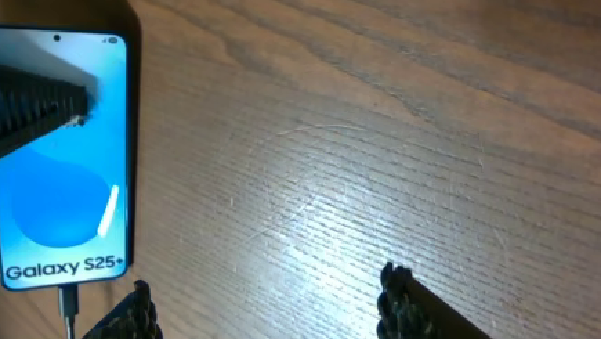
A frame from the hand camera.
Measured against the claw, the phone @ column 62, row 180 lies left.
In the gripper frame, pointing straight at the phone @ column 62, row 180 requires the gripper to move down.
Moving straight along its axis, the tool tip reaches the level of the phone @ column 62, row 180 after 0.156 m.
